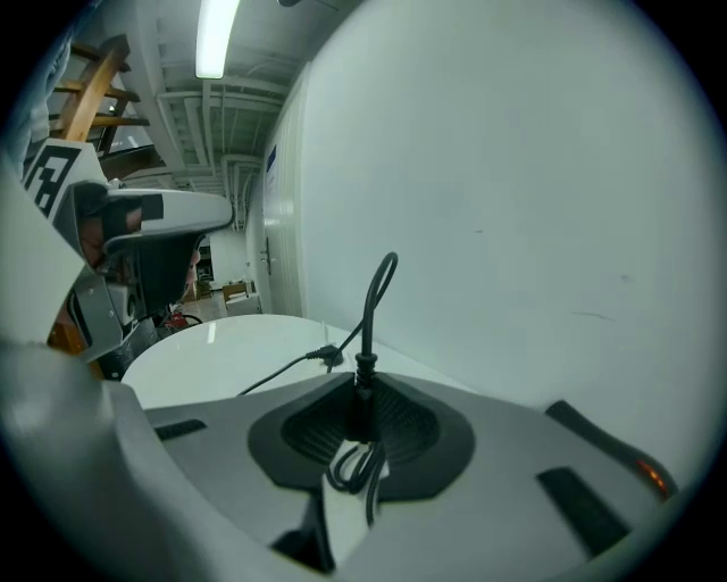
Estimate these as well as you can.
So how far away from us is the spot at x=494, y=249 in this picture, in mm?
The camera is 184 mm from the spot at x=494, y=249.
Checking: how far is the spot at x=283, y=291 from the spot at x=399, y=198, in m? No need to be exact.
roughly 0.94 m
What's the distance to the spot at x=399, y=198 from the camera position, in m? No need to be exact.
Depth: 0.28 m.
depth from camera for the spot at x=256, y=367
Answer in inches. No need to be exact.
11 in, roughly.
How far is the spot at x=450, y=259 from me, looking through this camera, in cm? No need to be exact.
That's 23 cm.
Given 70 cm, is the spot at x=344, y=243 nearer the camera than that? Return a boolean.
true
